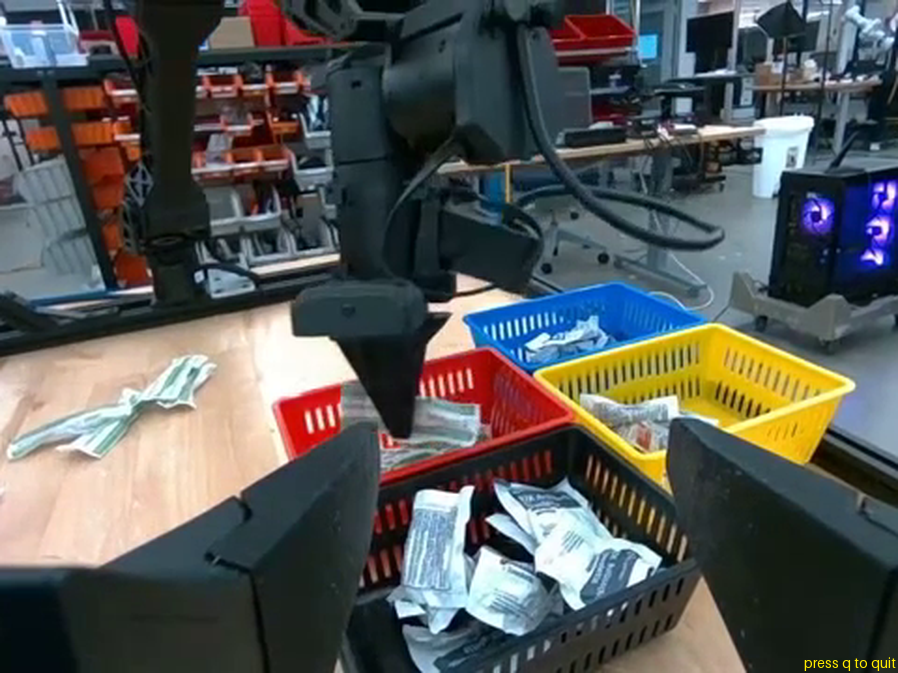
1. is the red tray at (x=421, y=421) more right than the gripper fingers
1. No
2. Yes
1. No
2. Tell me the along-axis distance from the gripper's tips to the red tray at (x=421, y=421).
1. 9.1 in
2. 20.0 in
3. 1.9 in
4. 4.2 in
1. 9.1 in
